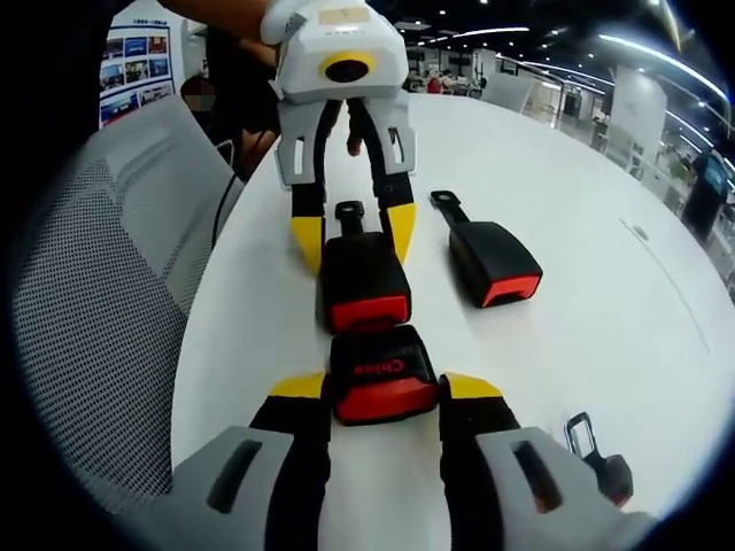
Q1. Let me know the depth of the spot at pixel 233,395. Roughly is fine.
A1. ~12 centimeters.

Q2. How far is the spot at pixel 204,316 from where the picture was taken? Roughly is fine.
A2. ~16 centimeters.

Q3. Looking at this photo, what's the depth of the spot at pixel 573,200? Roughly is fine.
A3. ~28 centimeters.

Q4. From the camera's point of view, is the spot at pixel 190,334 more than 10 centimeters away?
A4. Yes.

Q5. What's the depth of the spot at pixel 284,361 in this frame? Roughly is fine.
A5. ~14 centimeters.

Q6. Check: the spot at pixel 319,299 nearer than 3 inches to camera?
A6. No.

